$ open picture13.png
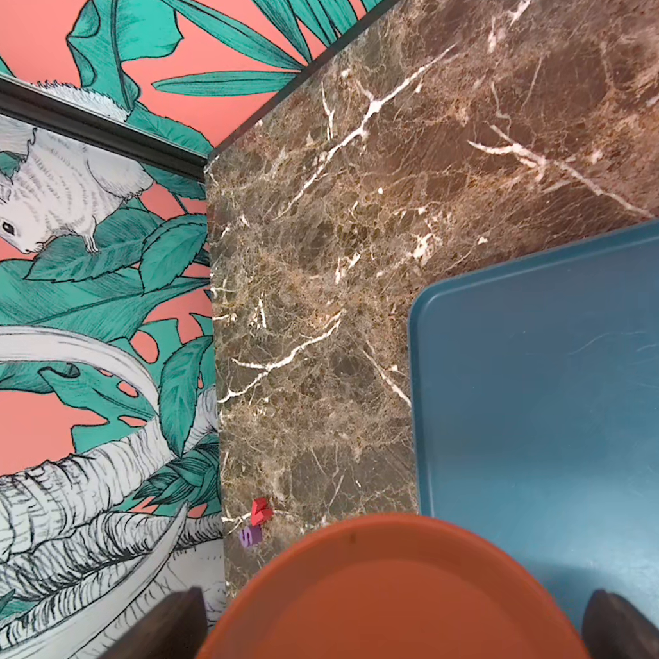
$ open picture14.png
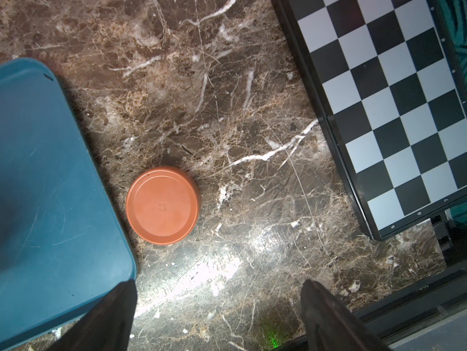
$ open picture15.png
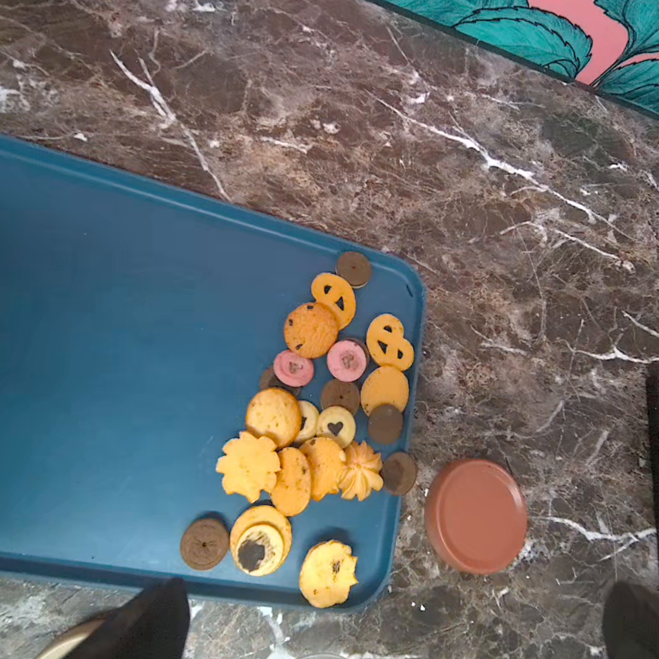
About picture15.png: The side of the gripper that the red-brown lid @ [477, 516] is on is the right.
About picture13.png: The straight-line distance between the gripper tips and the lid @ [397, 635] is 0.8 inches.
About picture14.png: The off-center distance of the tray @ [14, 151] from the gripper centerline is 8.9 inches to the left.
